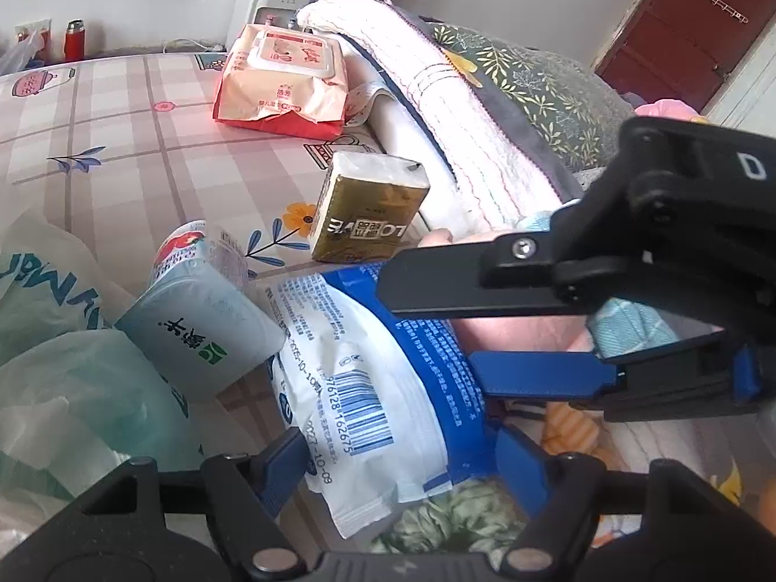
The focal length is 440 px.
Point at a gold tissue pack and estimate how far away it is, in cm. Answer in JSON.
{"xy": [371, 216], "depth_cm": 23.3}
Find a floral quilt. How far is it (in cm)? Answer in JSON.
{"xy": [518, 97], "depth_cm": 39.1}
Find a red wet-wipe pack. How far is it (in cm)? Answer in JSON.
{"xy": [284, 83], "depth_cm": 29.1}
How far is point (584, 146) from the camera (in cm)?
41.9
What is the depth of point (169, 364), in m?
0.156
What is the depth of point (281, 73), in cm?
28.9
